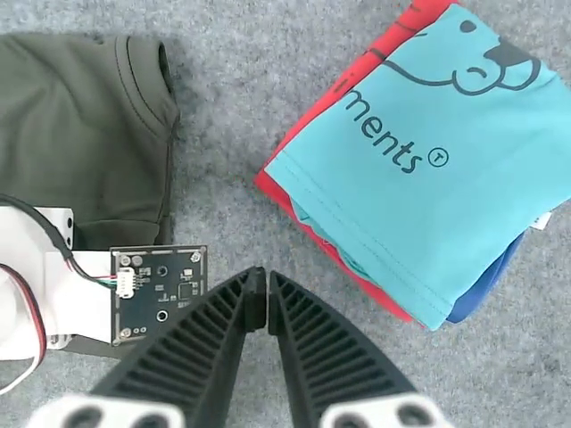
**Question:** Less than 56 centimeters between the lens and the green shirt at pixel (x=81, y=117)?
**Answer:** Yes

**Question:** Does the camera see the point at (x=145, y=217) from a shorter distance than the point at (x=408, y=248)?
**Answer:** No

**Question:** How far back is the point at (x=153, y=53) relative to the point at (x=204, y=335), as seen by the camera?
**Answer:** My estimate is 14.5 centimeters.

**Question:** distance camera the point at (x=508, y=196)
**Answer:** Somewhere near 22.8 centimeters.

